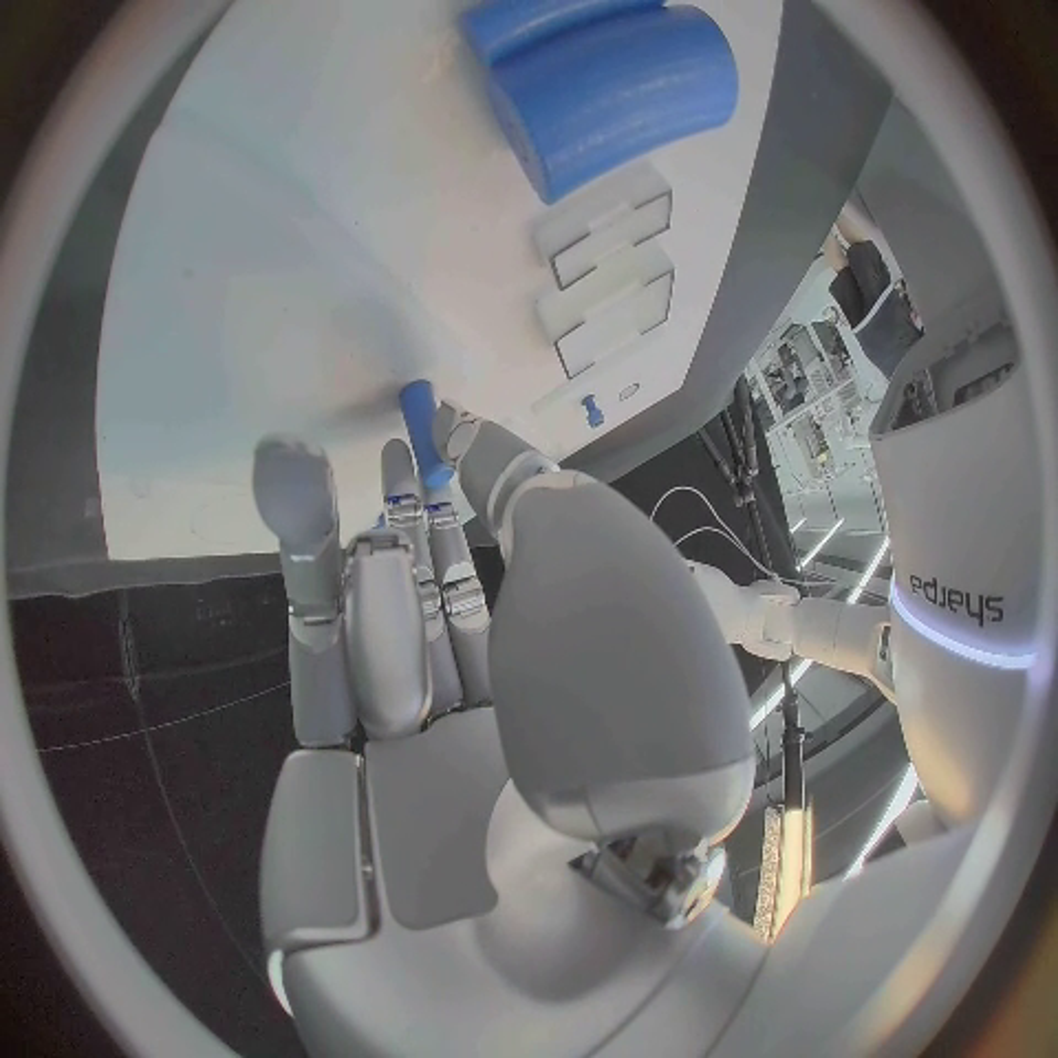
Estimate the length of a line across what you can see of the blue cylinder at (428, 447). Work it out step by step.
Physical size ≈ 4.5 cm
Opposite edges: (412, 381), (439, 488)
Size in the image = √((439 - 412)² + (488 - 381)²) = 110 px
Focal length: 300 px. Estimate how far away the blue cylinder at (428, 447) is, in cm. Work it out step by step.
Distance = focal length × physical size / size in the image = 300 × 4.5 / 110 = 12.3 cm
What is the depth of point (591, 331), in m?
0.13
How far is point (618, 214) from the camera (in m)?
0.09
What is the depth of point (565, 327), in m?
0.12
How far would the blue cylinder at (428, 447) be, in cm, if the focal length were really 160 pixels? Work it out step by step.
Distance = focal length × physical size / size in the image = 160 × 4.5 / 110 = 6.5 cm
